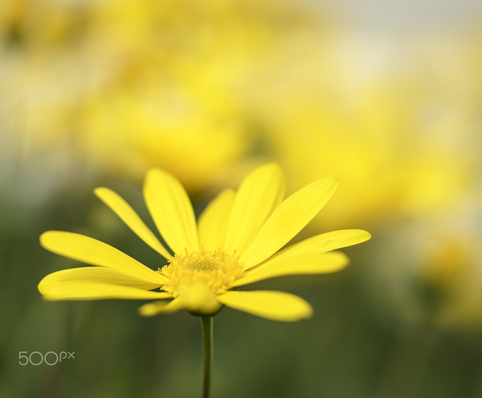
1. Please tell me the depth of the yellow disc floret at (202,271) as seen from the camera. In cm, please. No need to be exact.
Close to 12 centimeters.
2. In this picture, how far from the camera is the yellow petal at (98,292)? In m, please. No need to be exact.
Its depth is about 0.10 meters.
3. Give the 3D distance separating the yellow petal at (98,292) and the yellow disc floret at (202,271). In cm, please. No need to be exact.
They're about 3 centimeters apart.
